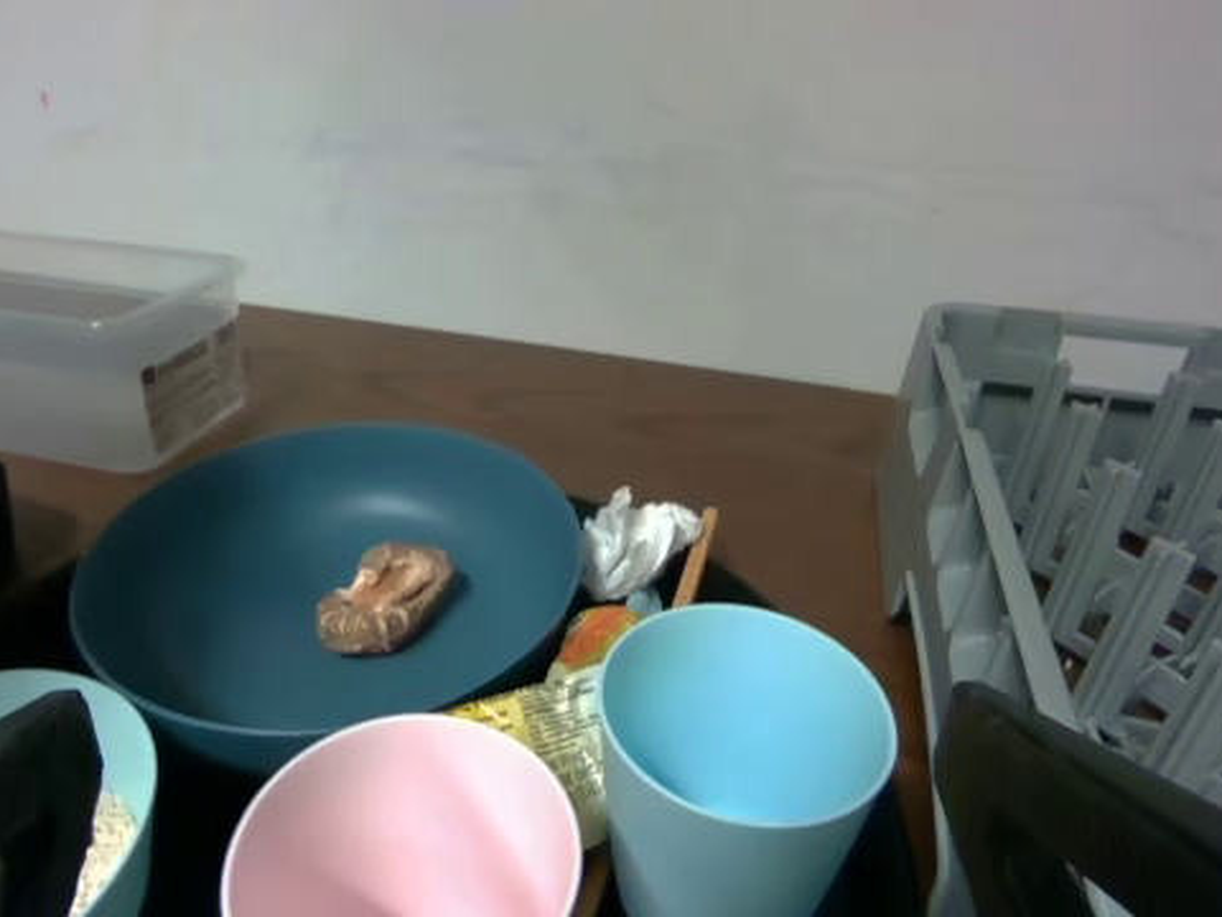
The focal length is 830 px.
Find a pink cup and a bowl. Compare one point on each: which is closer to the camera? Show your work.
Pink cup: pixel (408, 824), depth ~ 21.4 cm
Bowl: pixel (215, 561), depth ~ 38.1 cm
Depths: 21.4 < 38.1
Closer to the camera: pink cup
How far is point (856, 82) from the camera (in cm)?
50.3
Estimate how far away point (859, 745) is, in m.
0.210
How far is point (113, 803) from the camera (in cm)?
25.3
